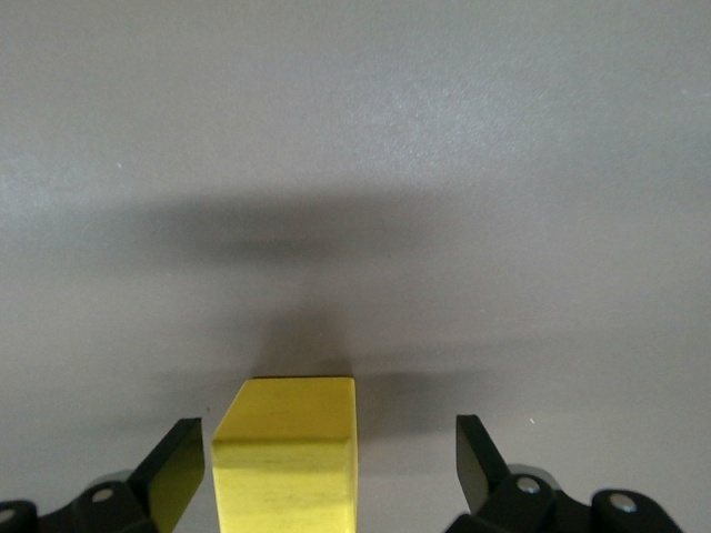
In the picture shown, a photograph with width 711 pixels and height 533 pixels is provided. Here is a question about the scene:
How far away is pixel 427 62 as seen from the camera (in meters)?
0.163

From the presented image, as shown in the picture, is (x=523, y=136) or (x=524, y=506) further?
(x=523, y=136)

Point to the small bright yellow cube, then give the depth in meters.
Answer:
(289, 453), 0.145 meters

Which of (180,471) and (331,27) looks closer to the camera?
(180,471)

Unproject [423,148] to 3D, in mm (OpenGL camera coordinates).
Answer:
(26, 47, -169)

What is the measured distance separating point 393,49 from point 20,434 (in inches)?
9.39

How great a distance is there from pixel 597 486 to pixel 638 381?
5.5 cm

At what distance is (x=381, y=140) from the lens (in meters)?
0.169

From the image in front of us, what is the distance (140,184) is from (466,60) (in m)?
0.138

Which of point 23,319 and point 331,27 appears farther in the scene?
point 23,319

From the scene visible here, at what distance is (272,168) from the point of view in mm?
172

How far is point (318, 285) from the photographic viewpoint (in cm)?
18.2

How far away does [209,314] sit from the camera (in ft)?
0.609

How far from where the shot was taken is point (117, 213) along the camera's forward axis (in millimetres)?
177

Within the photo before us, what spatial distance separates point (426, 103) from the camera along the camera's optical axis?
16.6cm

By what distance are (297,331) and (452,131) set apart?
4.12 inches

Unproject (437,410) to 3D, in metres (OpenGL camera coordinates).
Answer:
(0.035, -0.064, -0.193)

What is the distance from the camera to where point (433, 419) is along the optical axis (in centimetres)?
19.3
